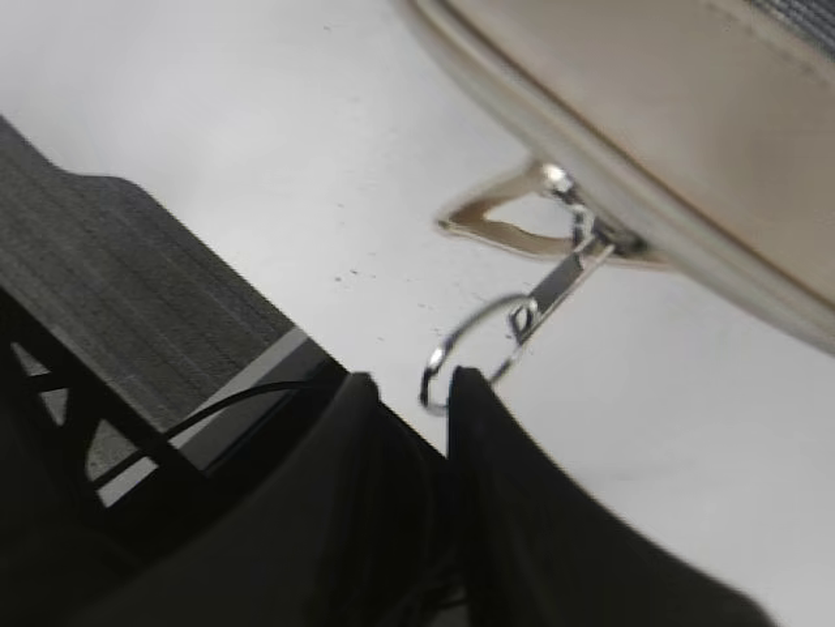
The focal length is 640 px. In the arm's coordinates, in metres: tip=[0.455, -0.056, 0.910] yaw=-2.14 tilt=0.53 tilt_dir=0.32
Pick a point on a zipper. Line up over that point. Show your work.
Zipper: at (579, 250)
Spot straight below the gripper: (555, 320)
Gap right in the picture ≈ 0.009 m
Gap up in the picture ≈ 0.027 m
Picture right, in the arm's axes = (cos(yaw), sin(yaw)) = (cos(-2.14), sin(-2.14)) = (-0.539, -0.842)
Picture up, in the arm's axes = (-sin(yaw), cos(yaw)) = (0.842, -0.539)
Move = gap right × picture right + gap up × picture up = 0.009 × (-0.539, -0.842) + 0.027 × (0.842, -0.539) = (0.018, -0.022) m
Goal = tip + move = (0.455, -0.056) + (0.018, -0.022) = (0.473, -0.078) m
Distance to move = √(0.018² + (-0.022)²) = 0.028 m
Lined up to begin with (within 0.02 m)? 0.028 ≥ 0.02, so no
